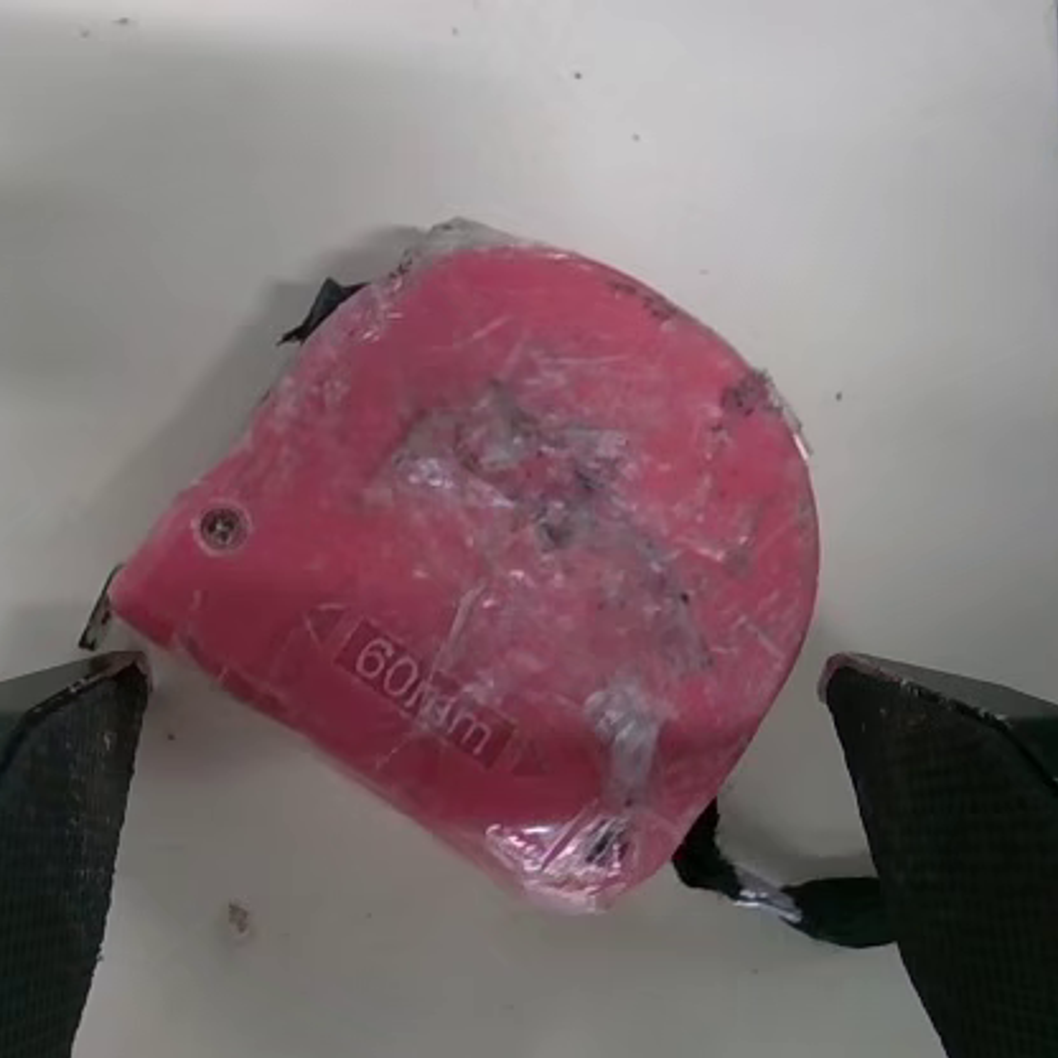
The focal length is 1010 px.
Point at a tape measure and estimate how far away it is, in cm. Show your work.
Location: (492, 548)
Edge pixels: (275, 384), (766, 711)
Span in pixels = √((766 - 275)² + (711 - 384)²) = 590 px
Real span ≈ 5.3 cm
Depth = focal length × real span / span in pixels = 1010 × 5.3 / 590 = 9.1 cm
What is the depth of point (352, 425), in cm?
8.6
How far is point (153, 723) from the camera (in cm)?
10.0
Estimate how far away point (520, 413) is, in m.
0.089
